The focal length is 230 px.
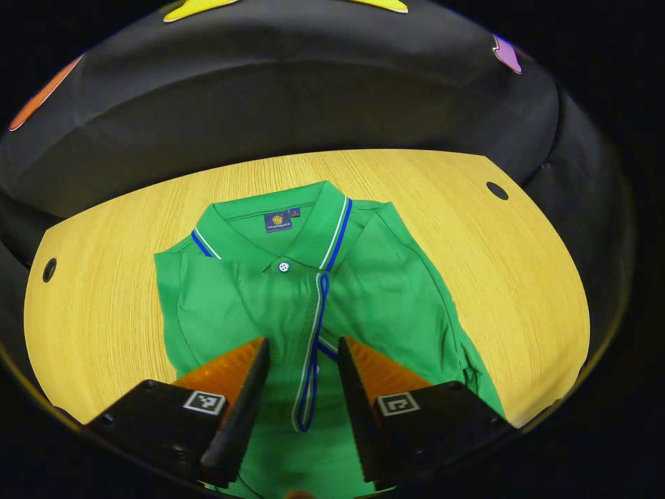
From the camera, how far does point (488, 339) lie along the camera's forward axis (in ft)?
0.559

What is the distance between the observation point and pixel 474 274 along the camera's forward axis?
21.4 cm

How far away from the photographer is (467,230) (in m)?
0.251

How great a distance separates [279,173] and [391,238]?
19.7cm

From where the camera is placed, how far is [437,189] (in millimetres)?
299

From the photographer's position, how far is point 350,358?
11.5 cm

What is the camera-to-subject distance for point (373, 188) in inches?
11.60

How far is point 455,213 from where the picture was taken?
0.886 ft

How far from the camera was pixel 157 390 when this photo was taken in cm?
5.1

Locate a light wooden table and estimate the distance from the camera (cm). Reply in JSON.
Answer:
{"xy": [492, 277], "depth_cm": 21.1}

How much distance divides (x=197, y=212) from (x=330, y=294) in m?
0.227

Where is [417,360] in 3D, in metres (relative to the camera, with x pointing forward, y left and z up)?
(0.162, -0.077, -0.109)

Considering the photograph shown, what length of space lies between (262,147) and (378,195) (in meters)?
0.195

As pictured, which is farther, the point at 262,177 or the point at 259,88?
the point at 262,177

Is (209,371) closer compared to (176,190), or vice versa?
(209,371)

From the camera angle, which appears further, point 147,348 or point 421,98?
point 421,98

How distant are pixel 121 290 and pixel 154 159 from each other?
228mm

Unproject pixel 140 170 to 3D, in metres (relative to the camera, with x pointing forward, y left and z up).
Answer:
(0.234, 0.301, 0.148)
